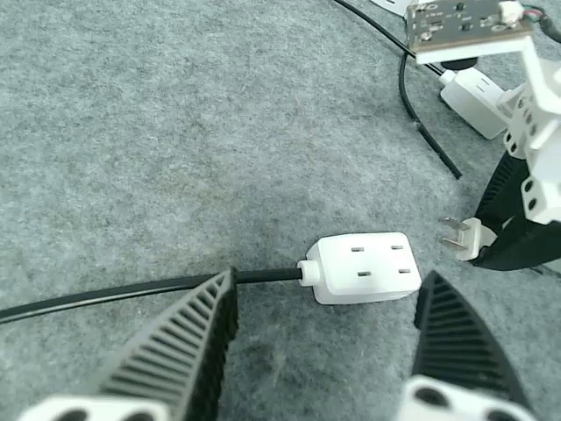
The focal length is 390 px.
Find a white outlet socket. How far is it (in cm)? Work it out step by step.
Position in the image: (360, 268)
Opposite edges: (302, 273), (416, 262)
Apparent span = sqrt((416 - 302)**2 + (273 - 262)**2) = 115 px
Real span ~ 5.5 cm
Depth = focal length * real span / apparent span = 390 * 5.5 / 115 = 18.7 cm
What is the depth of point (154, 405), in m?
0.07
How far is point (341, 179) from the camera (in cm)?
22.4
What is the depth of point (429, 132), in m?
0.26
